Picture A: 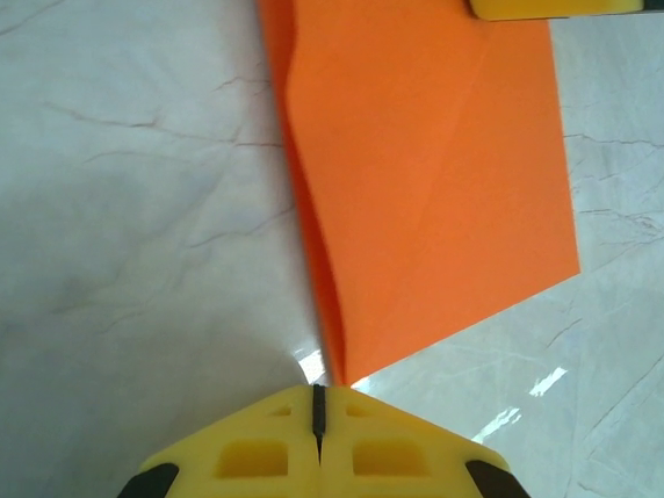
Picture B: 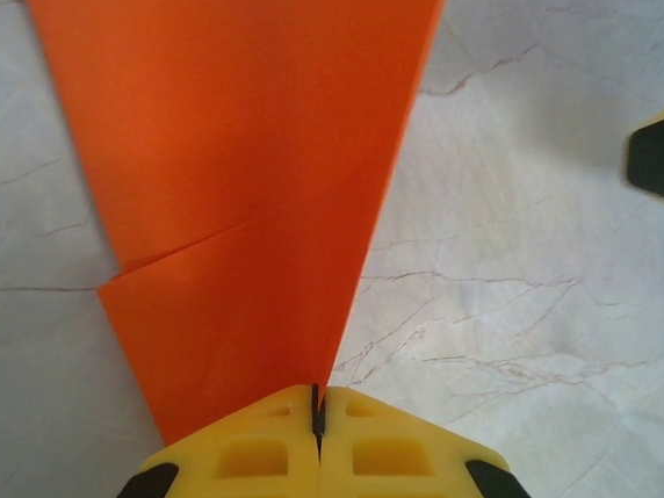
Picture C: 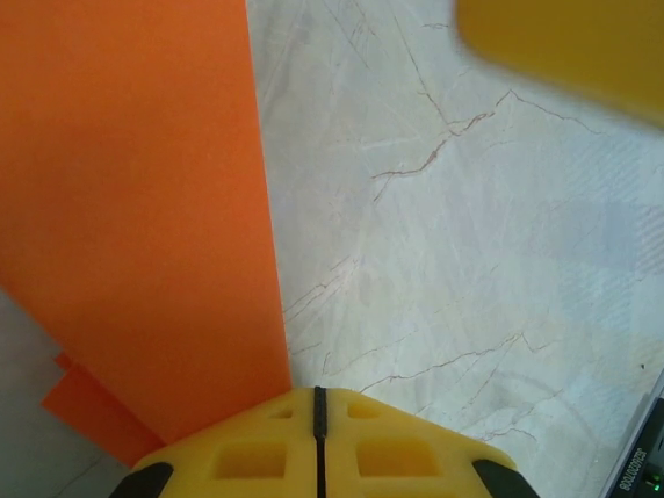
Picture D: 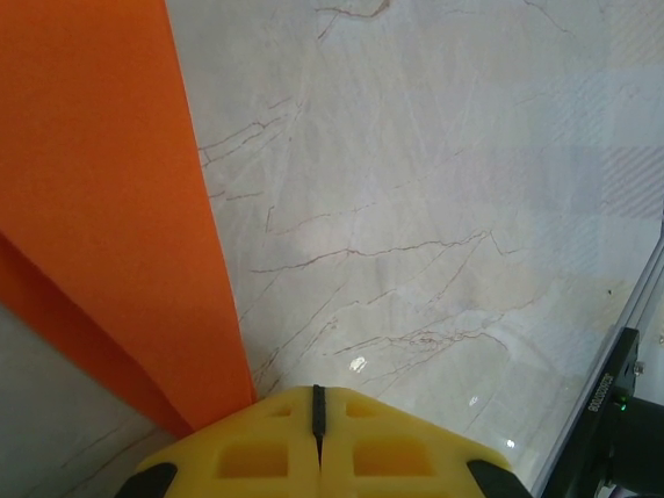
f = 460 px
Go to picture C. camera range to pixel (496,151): 139 mm
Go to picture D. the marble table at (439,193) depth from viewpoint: 133 mm
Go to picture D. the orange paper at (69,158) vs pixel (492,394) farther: Pixel (492,394)
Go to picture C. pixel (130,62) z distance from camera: 61 mm
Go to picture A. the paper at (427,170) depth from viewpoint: 110 mm
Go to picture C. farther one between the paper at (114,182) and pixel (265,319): Pixel (265,319)
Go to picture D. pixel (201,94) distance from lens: 72 mm
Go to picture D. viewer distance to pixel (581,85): 218 mm
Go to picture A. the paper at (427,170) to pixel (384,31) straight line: 33 mm
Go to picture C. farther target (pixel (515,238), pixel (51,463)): Pixel (515,238)
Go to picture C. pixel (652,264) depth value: 309 mm
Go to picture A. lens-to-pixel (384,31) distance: 102 mm
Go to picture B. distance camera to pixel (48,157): 77 mm
